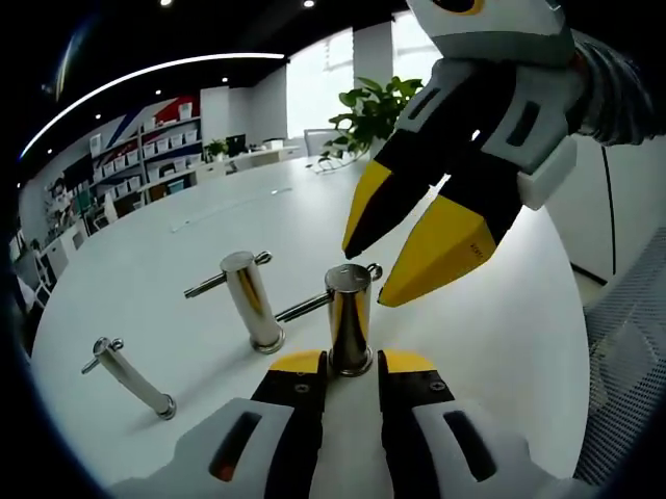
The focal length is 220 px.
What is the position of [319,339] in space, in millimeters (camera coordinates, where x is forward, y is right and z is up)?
(138, -18, -56)

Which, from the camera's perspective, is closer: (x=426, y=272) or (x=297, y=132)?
(x=426, y=272)

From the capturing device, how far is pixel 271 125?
390.0 cm

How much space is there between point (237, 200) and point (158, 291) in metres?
0.332

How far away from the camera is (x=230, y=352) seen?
0.406ft

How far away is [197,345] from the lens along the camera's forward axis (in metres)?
0.125

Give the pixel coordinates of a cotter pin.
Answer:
[301, 305]

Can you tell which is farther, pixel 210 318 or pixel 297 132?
pixel 297 132

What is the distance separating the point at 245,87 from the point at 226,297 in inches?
231.28

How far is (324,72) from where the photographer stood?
2.587 m

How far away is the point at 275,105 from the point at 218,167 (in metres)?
2.482

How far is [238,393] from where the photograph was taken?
0.099m

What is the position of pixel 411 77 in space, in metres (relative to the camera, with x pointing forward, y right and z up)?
(1.835, 0.741, 2.032)

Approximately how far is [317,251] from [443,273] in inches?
7.16

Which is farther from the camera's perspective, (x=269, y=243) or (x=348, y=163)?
(x=348, y=163)

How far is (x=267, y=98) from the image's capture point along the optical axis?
3.650 metres

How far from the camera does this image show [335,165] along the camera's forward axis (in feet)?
2.559

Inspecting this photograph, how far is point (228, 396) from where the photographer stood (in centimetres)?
9.6
